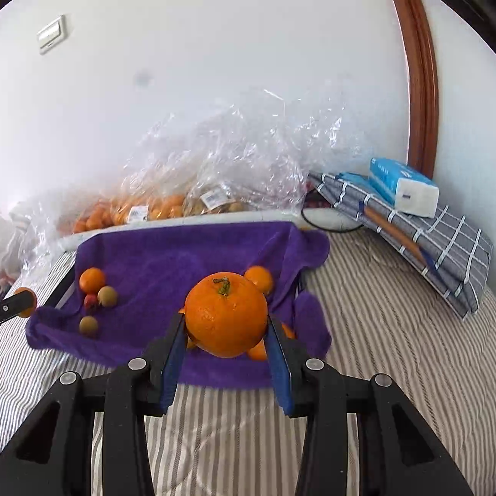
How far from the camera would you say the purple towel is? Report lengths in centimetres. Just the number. 32.7
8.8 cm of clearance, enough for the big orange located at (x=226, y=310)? Yes
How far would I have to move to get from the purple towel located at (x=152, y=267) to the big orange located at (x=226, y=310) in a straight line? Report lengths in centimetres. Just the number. 24.8
